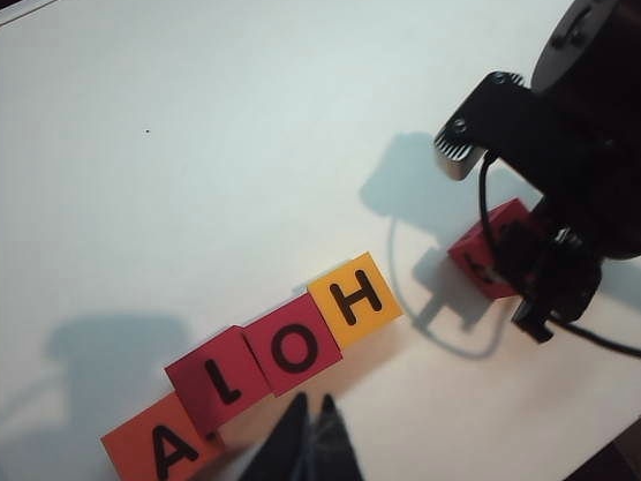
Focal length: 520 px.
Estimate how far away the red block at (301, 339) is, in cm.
33.6
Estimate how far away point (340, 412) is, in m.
0.39
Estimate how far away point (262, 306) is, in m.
0.40
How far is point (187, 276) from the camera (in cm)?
40.7
